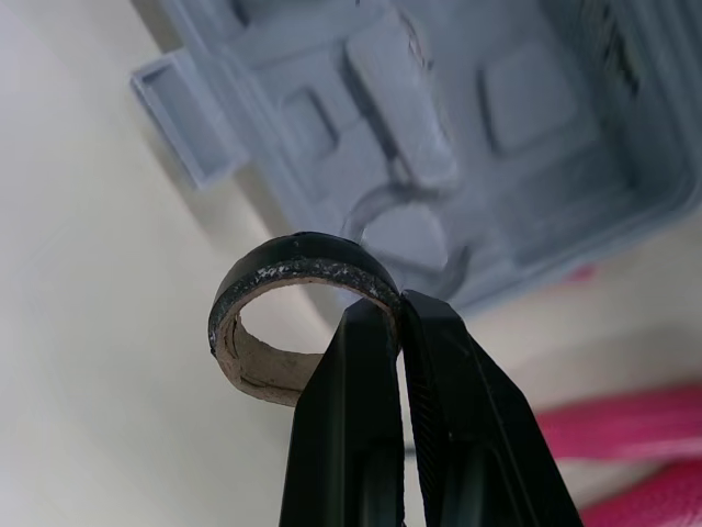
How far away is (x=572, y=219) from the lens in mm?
140

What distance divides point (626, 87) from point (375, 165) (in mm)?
79

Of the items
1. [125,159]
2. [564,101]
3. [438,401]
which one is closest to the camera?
[438,401]

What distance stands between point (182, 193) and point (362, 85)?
81 millimetres

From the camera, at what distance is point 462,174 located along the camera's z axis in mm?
143

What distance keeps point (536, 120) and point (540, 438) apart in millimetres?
107

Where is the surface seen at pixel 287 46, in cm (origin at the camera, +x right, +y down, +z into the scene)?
(-2.1, -7.2, 14.0)

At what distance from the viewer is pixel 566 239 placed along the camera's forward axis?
14.0 cm

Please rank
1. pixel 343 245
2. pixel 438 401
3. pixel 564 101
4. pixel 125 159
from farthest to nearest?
pixel 125 159 → pixel 564 101 → pixel 343 245 → pixel 438 401

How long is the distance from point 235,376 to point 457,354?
0.046 m

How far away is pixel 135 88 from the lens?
0.134 metres

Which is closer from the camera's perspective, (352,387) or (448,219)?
(352,387)

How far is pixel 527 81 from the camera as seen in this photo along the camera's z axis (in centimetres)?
13.3

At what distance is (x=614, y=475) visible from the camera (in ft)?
0.526

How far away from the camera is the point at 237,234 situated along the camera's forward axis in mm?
169

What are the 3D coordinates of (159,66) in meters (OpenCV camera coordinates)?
(-0.060, -0.062, 0.133)

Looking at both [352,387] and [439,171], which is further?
[439,171]

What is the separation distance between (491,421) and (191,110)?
0.127 meters

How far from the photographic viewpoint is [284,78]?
0.143 meters

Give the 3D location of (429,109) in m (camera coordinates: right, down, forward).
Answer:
(0.024, -0.050, 0.137)

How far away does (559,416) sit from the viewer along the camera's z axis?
15.8cm

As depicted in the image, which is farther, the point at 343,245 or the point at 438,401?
the point at 343,245

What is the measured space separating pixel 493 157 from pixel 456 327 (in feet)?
0.270
